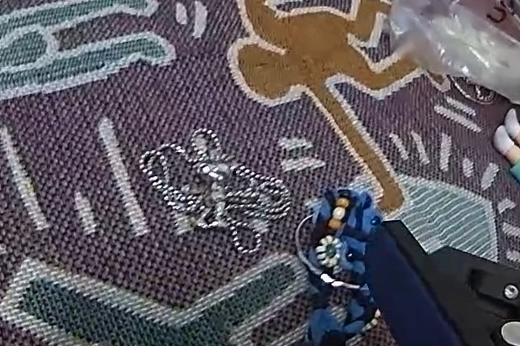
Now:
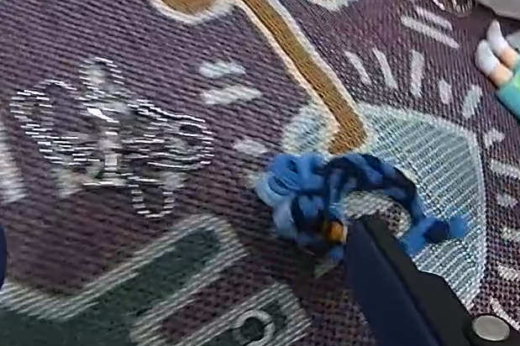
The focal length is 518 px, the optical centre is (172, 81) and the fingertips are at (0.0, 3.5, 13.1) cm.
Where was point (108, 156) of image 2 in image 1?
[215, 204]
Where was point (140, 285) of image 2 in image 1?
[236, 303]
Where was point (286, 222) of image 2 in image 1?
[346, 260]
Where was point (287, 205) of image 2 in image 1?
[347, 246]
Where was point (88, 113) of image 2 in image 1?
[199, 172]
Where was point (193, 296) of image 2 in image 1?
[275, 312]
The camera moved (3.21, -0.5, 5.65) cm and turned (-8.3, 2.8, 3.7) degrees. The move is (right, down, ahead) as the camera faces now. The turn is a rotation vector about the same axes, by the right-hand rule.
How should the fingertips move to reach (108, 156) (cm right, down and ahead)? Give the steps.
Match in image 1: (215, 204)
Lens distortion: small
Corrected for the turn = (215, 204) rotated by (8.3, -2.8, -3.7) degrees = (194, 125)
Shift in x = 194 - 108 = 86 px
Pixels from centre = 194 - 172 = 22 px
Depth = (focal length · move right - pixels from centre · move ahead) / shift = (518 · 3.21 - 22 · 5.65) / 86 = (1662.78 - 124.3) / 86 = 1538.48 / 86 = 17.9 cm
Right of the camera = (x - centre x) · depth / focal length = (108 - 172) · 17.9 / 518 = -2.2 cm
Down from the camera = (y - centre y) · depth / focal length = (156 - 81) · 17.9 / 518 = 2.6 cm
From the fingertips = (right, down, depth) - fingertips = (-2.2, 2.6, 17.9) - (0.0, 3.5, 13.1) = (-2.2, -0.9, 4.8) cm
Would closing now pinch that exact spot? no
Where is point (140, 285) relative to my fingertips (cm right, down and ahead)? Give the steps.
Match in image 1: (236, 303)
Lens distortion: too large to triangulate
Estimated depth ≈ 15.9 cm
Right of the camera ≈ -1.0 cm
Down from the camera ≈ 6.6 cm
From the fingertips = (right, down, depth) - fingertips = (-1.0, 6.6, 15.9) - (0.0, 3.5, 13.1) = (-1.0, 3.1, 2.8) cm
Would closing now pinch that exact spot? no
